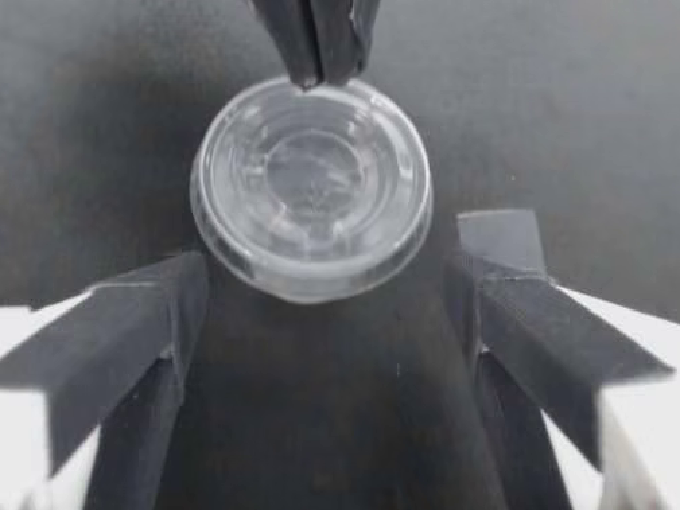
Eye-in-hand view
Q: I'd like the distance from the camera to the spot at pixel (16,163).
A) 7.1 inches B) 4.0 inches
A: A
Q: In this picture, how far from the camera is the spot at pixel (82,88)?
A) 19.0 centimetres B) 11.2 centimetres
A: A
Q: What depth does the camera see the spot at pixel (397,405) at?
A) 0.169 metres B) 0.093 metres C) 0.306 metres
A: A
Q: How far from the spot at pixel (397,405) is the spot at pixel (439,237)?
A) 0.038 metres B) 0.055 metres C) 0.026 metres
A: A
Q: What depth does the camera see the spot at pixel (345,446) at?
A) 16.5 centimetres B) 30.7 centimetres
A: A
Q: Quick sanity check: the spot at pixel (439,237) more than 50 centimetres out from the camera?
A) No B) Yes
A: A
